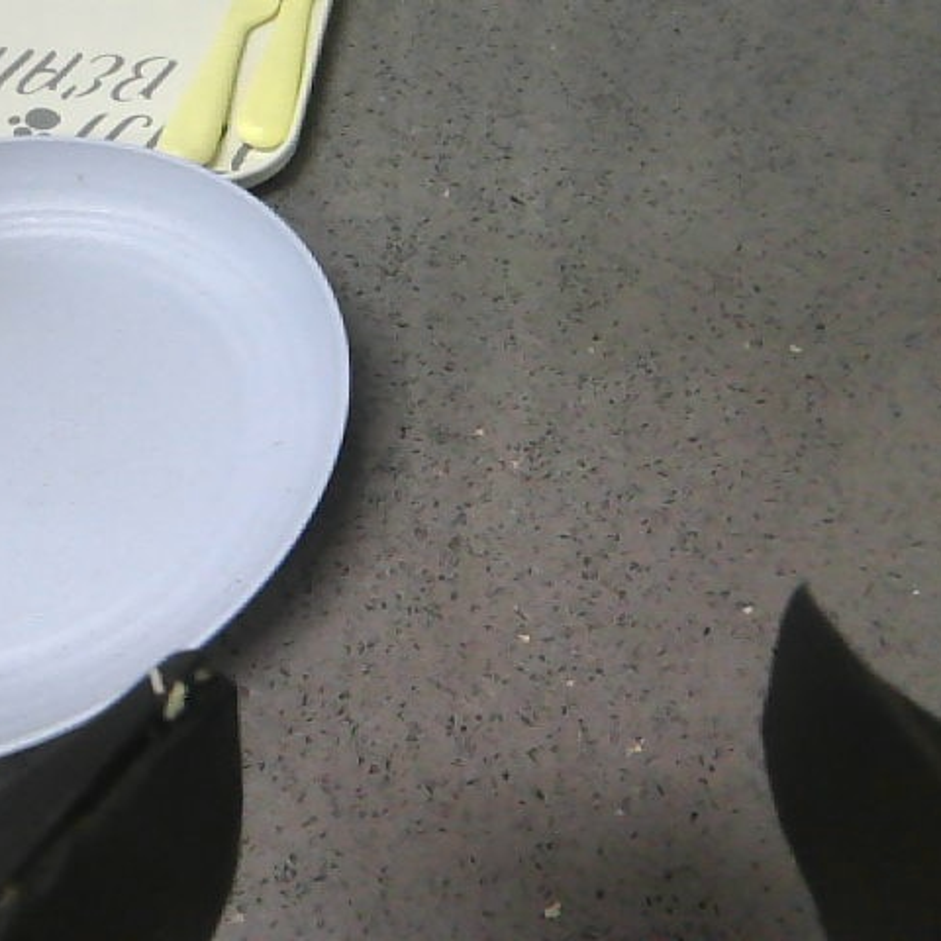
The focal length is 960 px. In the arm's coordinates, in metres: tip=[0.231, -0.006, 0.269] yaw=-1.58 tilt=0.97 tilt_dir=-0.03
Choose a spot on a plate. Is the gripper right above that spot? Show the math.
Plate: pixel (100, 344)
Spot straight below the gripper: (489, 929)
Gap right in the image ≈ -0.132 m
Gap up in the image ≈ 0.185 m
Image right, in the arm's axes = (cos(yaw), sin(yaw)) = (cos(-1.58), sin(-1.58)) = (-0.009, -1.000)
Image up, in the arm's axes = (-sin(yaw), cos(yaw)) = (1.000, -0.009)
Move = gap right × image right + gap up × image up = -0.132 × (-0.009, -1.000) + 0.185 × (1.000, -0.009) = (0.186, 0.130) m
Target = tip + move = (0.231, -0.006) + (0.186, 0.130) = (0.417, 0.124) m
Length of the move = √(0.186² + 0.130²) = 0.227 m
Lined up (within 0.02 m)? 0.227 ≥ 0.02, so no
